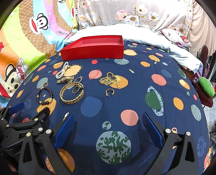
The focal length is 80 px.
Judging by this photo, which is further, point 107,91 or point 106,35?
point 106,35

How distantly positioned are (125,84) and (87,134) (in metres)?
0.130

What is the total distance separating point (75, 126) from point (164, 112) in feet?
0.540

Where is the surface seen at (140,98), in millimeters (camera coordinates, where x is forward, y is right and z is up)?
(156, 64, -17)

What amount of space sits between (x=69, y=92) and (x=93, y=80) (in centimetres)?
6.2

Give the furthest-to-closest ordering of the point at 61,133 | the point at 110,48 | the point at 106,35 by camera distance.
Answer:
the point at 106,35 → the point at 110,48 → the point at 61,133

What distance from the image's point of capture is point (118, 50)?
245 millimetres

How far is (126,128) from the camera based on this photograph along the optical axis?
119 mm

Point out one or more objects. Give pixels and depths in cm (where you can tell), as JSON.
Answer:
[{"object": "red box", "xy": [94, 51], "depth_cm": 25.8}, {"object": "gold cuff bangle", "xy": [71, 92]}, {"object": "small hoop earring", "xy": [110, 92]}, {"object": "silver ring", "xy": [79, 79]}]

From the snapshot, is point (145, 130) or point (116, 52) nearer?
point (145, 130)

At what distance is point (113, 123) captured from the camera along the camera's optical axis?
12.6 cm

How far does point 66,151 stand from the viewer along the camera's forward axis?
0.090m

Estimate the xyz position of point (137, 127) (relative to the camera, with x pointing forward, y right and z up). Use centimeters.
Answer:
(11.8, 4.6, -5.9)

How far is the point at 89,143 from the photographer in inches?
4.08

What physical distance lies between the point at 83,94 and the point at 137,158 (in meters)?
0.152

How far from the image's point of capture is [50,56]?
1.271ft

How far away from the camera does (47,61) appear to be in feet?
1.068

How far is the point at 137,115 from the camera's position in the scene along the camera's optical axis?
0.437ft
